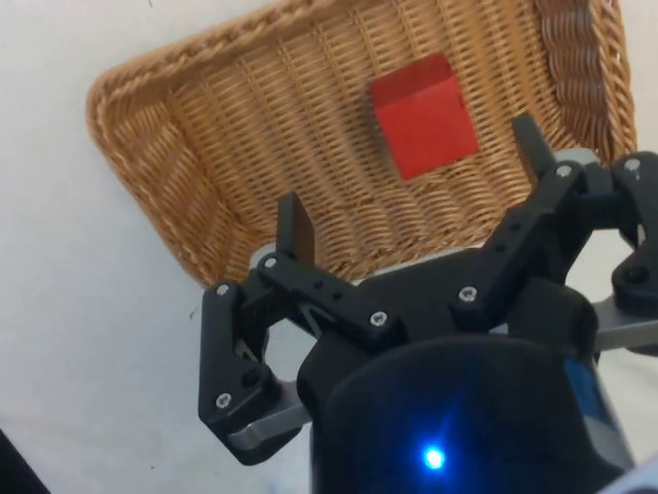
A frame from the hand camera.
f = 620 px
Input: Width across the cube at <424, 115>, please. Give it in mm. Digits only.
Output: 48
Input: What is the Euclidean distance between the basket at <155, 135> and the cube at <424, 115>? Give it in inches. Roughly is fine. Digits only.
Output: 7
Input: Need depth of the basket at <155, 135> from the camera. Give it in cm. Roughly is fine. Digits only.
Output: 40
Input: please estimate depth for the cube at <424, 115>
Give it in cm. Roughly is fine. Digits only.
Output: 36
